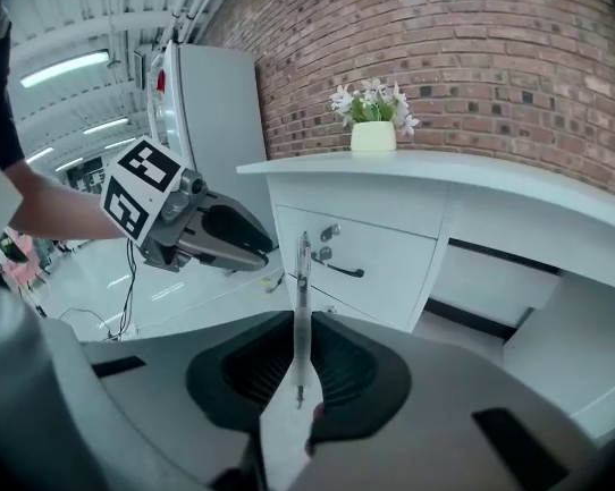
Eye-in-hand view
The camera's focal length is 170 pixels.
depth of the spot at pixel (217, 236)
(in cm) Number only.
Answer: 18.7
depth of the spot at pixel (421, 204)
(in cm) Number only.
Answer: 17.8
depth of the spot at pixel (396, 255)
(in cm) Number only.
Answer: 23.0
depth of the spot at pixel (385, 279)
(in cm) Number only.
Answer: 26.0
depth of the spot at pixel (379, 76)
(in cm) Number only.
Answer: 49.3
